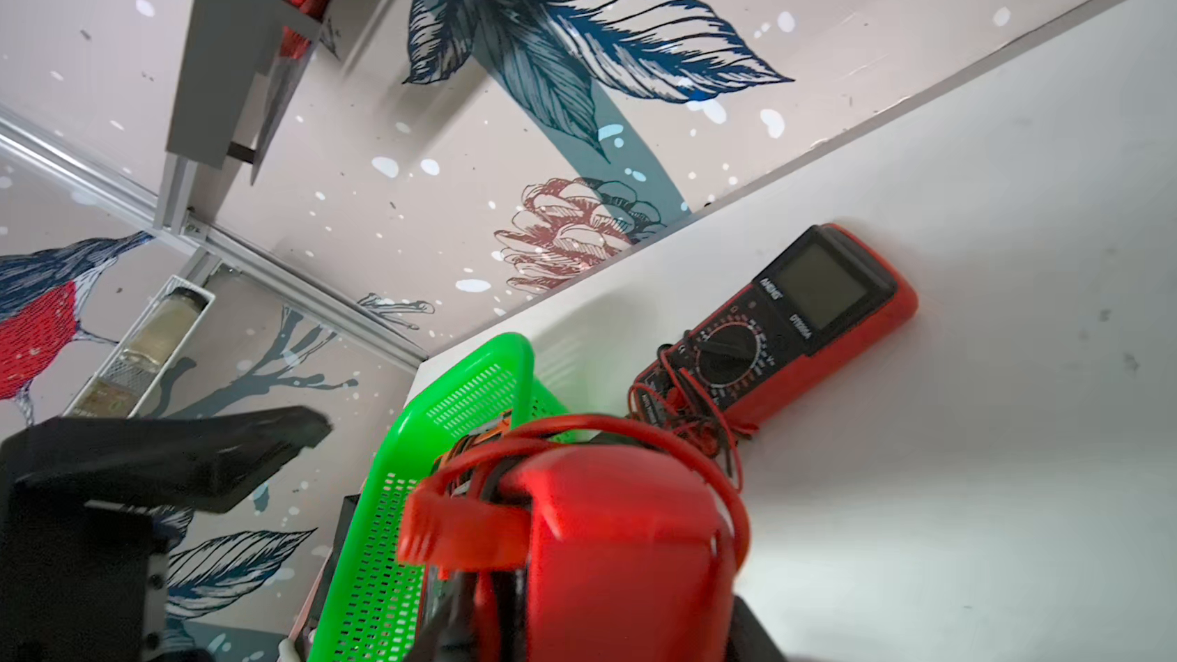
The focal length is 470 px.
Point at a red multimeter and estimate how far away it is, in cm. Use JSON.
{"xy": [826, 300], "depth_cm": 29.3}
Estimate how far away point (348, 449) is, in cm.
82.9
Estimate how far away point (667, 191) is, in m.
0.52
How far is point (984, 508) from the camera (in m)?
0.22
